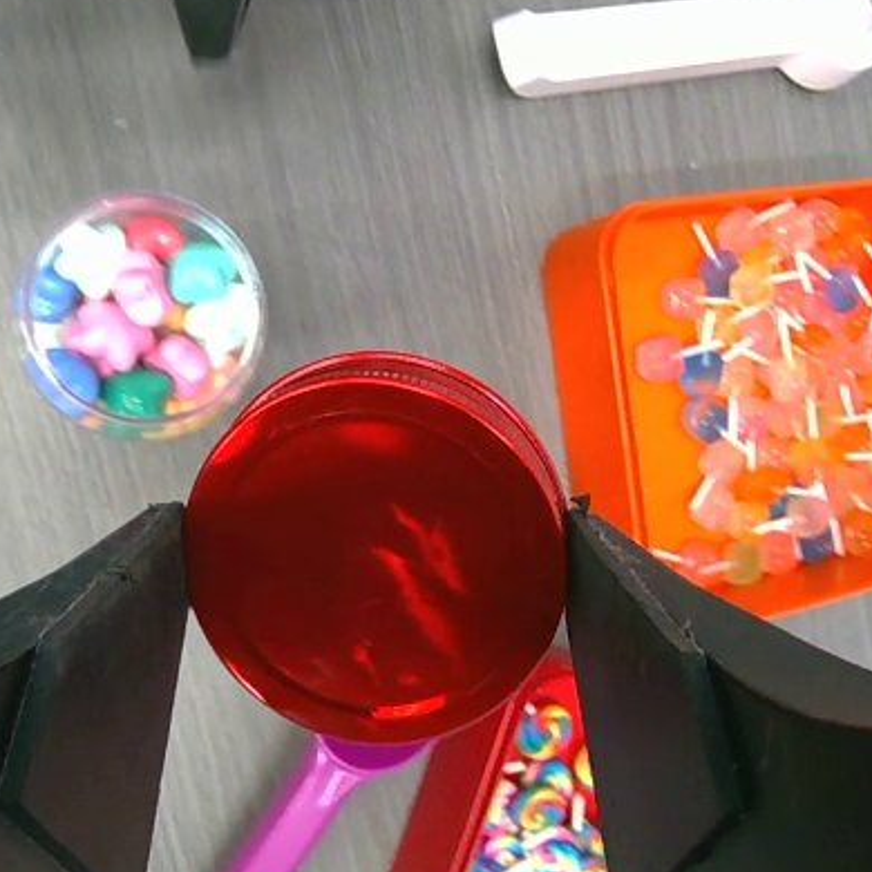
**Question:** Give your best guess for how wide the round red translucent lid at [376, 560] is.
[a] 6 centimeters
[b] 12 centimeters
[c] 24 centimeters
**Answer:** [a]

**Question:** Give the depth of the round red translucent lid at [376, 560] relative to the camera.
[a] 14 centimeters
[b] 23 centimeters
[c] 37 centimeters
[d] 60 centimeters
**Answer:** [a]

